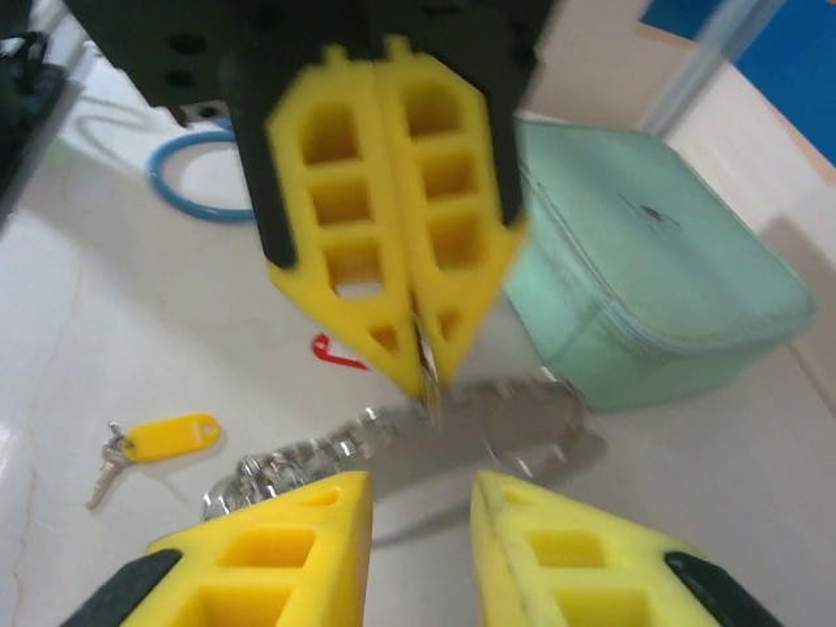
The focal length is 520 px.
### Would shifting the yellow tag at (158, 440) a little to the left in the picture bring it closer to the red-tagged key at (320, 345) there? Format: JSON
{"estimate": "no"}

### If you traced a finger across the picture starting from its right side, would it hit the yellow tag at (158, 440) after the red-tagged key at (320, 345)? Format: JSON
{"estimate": "yes"}

